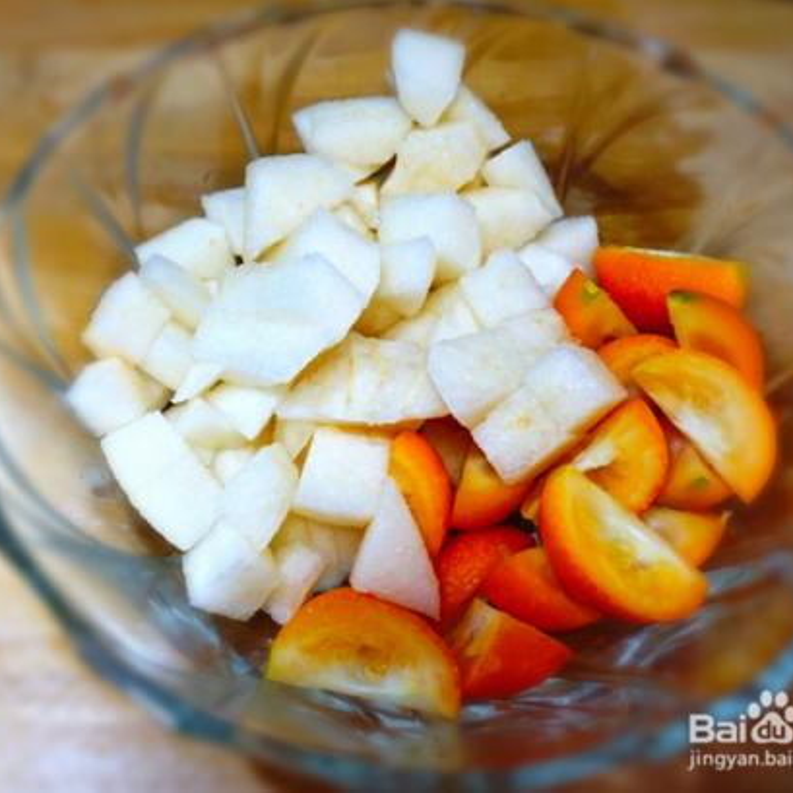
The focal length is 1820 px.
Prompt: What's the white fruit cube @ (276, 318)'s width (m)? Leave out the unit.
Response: 0.021

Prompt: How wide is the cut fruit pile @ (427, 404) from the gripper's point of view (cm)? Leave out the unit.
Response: 12.3

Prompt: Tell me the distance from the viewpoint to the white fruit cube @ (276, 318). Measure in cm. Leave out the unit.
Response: 32.6

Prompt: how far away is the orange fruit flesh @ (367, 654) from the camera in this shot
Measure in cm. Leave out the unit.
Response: 31.6

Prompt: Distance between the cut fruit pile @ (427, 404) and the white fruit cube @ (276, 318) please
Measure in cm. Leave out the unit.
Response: 3.1

